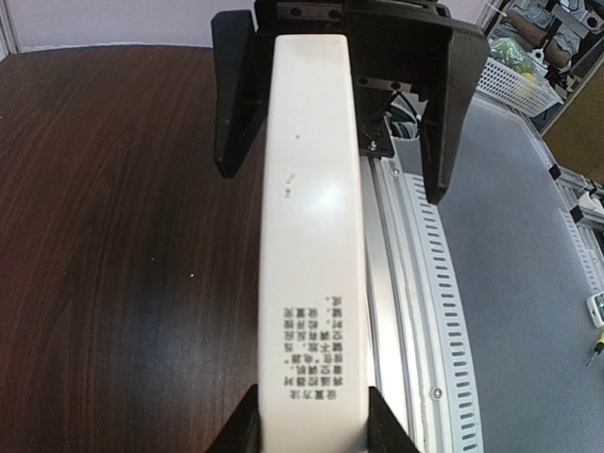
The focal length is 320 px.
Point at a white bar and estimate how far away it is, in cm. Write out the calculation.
Location: (313, 249)
Edges: (261, 243), (362, 243)
Size in the image = 362 - 261 = 101 px
Actual size ≈ 2.7 cm
Distance = focal length × actual size / size in the image = 320 × 2.7 / 101 = 8.6 cm
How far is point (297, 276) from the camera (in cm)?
8.2
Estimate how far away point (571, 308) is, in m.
0.366
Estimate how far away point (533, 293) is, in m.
0.361
